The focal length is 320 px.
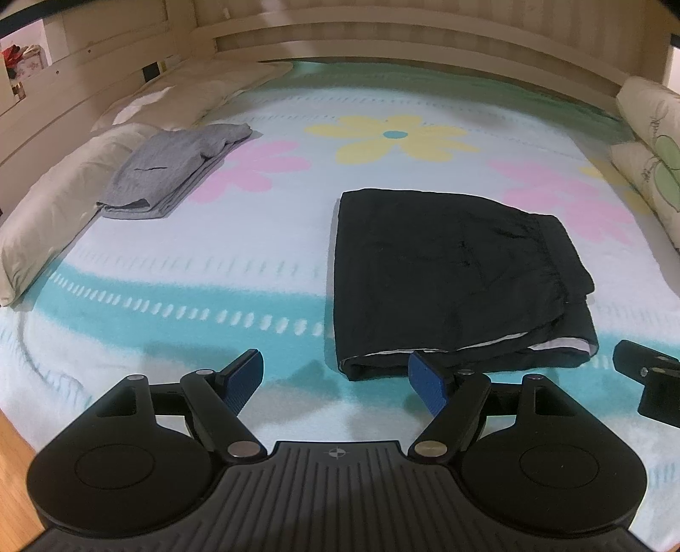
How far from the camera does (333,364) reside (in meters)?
0.287

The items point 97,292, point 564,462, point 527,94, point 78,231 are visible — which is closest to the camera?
point 564,462

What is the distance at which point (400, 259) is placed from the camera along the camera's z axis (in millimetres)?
328

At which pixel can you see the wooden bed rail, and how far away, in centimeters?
(382, 38), 88.7 centimeters

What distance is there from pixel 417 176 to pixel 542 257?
0.248 meters

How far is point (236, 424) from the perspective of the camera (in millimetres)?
71

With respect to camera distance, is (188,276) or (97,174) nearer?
(188,276)

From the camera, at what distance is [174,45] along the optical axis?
859 millimetres

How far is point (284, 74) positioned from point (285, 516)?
1.240m

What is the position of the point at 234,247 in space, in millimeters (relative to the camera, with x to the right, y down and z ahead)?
(-136, -50, 394)

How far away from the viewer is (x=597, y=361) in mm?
260

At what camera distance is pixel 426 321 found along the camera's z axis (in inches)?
10.89

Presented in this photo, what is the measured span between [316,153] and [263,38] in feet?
2.910

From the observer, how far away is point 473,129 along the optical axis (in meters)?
0.623

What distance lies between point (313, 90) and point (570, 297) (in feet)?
2.848

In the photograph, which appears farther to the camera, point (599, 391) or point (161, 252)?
point (161, 252)

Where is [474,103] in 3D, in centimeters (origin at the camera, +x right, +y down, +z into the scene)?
(38.6, -52.5, 74.2)

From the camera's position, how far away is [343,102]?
28.72 inches
